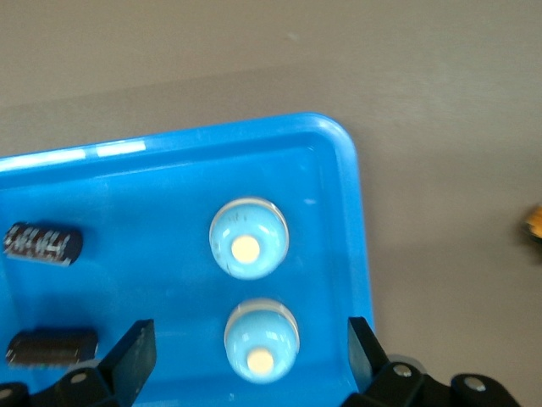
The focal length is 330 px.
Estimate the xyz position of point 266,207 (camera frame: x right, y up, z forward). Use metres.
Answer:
(-0.005, -0.002, 0.255)

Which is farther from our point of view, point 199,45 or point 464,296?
point 464,296

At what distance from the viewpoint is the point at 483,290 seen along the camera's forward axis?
284 millimetres

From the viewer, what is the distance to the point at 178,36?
0.845 ft

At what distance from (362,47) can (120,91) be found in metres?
0.196

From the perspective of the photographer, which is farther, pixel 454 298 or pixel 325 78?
pixel 454 298

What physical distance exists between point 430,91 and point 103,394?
282mm

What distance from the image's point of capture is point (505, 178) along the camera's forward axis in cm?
26.9

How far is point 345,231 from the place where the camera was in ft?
0.814

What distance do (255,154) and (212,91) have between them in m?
0.062

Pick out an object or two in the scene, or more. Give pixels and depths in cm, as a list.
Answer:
- black printed electrolytic capacitor [42,244]: 25.3 cm

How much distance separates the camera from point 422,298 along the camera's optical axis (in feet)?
0.939

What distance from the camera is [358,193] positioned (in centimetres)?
24.3

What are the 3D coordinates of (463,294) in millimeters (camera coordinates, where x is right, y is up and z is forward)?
(167, -79, 285)

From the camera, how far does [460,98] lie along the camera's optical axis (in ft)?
0.855

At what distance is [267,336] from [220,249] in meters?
0.079

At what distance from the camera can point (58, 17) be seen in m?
0.257
